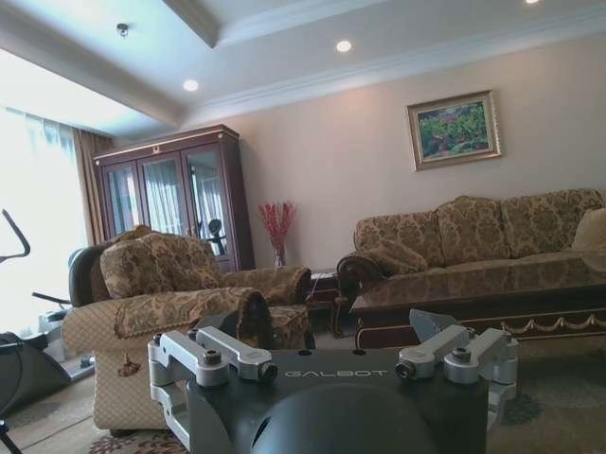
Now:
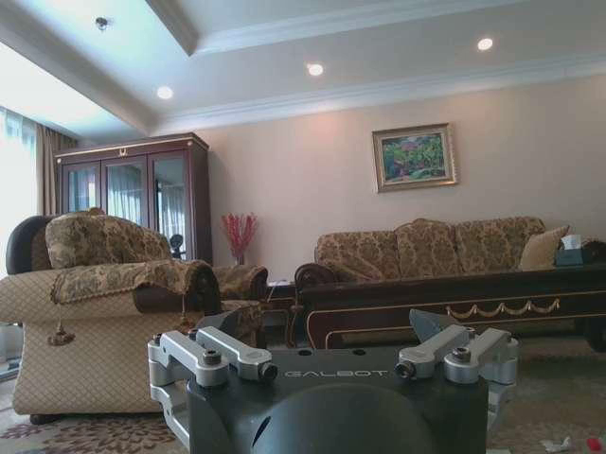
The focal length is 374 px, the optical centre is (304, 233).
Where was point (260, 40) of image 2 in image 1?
[284, 24]
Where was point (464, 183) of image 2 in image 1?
[509, 155]
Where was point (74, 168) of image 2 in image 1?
[112, 169]
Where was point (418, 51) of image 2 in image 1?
[455, 15]
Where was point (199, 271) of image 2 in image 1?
[249, 300]
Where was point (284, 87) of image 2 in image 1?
[311, 66]
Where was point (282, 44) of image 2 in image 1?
[307, 26]
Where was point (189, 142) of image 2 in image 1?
[220, 134]
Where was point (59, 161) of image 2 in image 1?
[97, 163]
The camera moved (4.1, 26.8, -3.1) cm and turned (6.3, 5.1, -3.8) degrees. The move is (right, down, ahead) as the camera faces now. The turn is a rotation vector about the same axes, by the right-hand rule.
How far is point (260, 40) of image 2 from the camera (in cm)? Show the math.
Match in image 1: (284, 24)
Lens distortion: small
With the camera's turn undone = (284, 24) rotated by (-6.3, -5.1, 3.8) degrees = (264, 72)
Disparity in y = 72 − 40 = 32 px
Pixels from centre = 72 − 233 = -161 px
Depth = (focal length × move down − pixels from centre × move ahead) / disparity = (374 × 26.8 − (-161) × (-3.1)) / 32 = (10023.2 − 499.1) / 32 = 9524.1 / 32 = 297.6 cm
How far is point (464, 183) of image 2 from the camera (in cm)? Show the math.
Match in image 1: (509, 155)
Lens distortion: small
With the camera's turn undone = (509, 155) rotated by (-6.3, -5.1, 3.8) degrees = (468, 211)
Disparity in y = 211 − 183 = 28 px
Pixels from centre = 211 − 233 = -22 px
Depth = (focal length × move down − pixels from centre × move ahead) / disparity = (374 × 26.8 − (-22) × (-3.1)) / 28 = (10023.2 − 68.2) / 28 = 9955 / 28 = 355.5 cm
